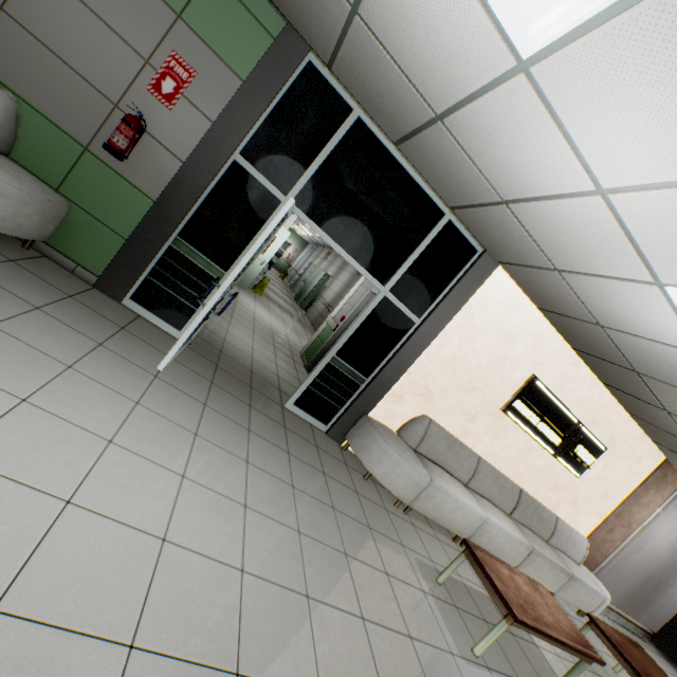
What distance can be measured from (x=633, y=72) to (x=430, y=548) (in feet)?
14.8

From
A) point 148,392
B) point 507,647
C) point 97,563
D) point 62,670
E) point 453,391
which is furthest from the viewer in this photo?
point 453,391

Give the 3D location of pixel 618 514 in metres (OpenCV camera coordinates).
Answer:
(5.63, 3.55, 6.82)

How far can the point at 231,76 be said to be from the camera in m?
3.34

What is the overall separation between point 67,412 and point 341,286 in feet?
37.1

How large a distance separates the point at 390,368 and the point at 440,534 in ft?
7.80

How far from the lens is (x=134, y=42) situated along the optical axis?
3107mm

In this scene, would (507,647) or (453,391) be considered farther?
(453,391)

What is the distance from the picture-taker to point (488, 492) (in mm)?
5406

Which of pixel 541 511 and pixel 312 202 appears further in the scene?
pixel 541 511

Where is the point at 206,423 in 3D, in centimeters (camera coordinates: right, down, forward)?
(-115, 75, 297)

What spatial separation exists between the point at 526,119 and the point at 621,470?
23.3 feet

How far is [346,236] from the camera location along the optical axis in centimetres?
408

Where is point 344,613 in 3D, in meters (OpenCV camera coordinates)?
(0.04, 1.84, 2.27)

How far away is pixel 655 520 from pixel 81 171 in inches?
440

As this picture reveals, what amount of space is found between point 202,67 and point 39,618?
4.17 meters

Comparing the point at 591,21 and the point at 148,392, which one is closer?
the point at 591,21

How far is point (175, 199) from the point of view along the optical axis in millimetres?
3525

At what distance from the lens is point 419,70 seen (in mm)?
2572

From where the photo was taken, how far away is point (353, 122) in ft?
12.2

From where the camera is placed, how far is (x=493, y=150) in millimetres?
2738

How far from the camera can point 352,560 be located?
2811 millimetres

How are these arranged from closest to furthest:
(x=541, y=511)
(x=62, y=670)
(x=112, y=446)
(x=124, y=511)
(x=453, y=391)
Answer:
(x=62, y=670)
(x=124, y=511)
(x=112, y=446)
(x=453, y=391)
(x=541, y=511)
